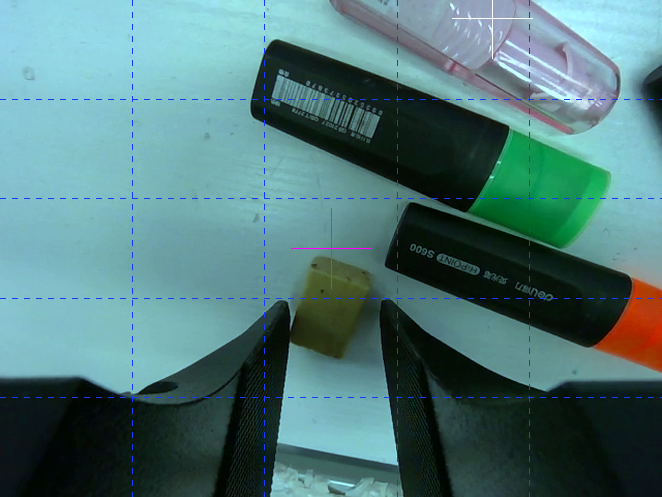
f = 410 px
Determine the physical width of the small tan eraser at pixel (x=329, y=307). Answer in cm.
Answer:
About 2.1 cm.
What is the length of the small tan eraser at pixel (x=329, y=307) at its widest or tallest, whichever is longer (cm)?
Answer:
About 3.3 cm.
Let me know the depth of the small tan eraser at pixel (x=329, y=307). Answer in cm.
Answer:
About 14.0 cm.
